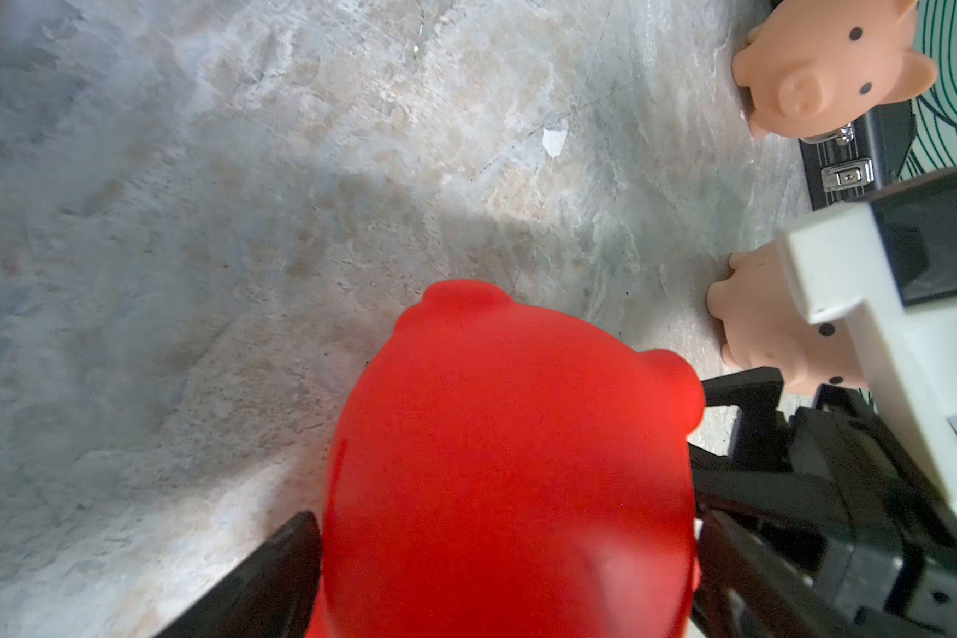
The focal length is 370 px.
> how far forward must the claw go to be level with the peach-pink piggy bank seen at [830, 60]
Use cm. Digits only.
25.2
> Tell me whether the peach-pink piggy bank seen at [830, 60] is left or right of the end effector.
right
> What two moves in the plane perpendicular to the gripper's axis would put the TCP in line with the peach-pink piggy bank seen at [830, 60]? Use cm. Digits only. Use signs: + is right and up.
(23.6, 12.3)
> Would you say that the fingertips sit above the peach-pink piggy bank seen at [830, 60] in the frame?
no
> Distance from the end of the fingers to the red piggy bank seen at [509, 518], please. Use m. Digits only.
0.020
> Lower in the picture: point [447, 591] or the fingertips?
point [447, 591]
